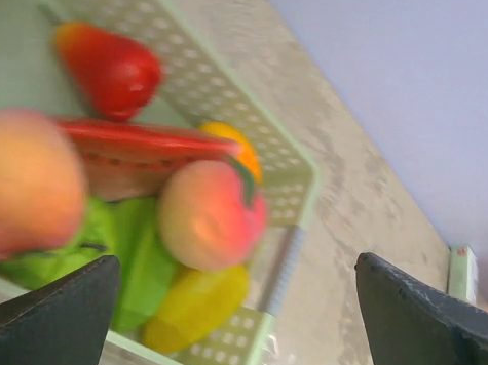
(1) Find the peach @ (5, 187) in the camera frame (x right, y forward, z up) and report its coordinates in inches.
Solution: -4.2, 6.6, 0.1
